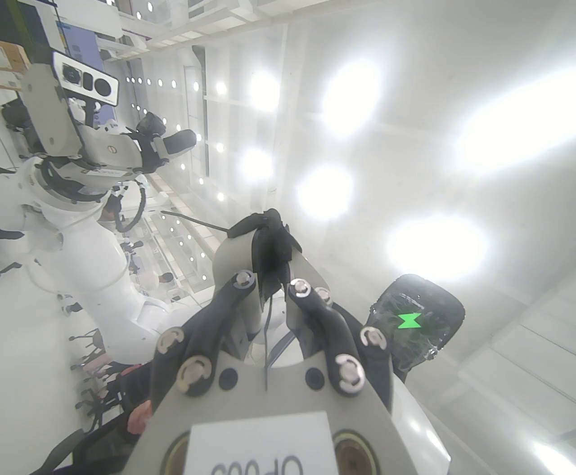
* **measured depth of pixel x=131, y=102 (feet):** 20
* **measured depth of pixel x=188, y=90 (feet):** 18
* **measured depth of pixel x=77, y=326 (feet):** 10
* **measured depth of pixel x=455, y=34 (feet):** 7
* **measured depth of pixel x=198, y=66 (feet):** 17
* **measured depth of pixel x=495, y=306 (feet):** 10
* **dist pixel x=495, y=306 to pixel x=131, y=102 (feet):** 32
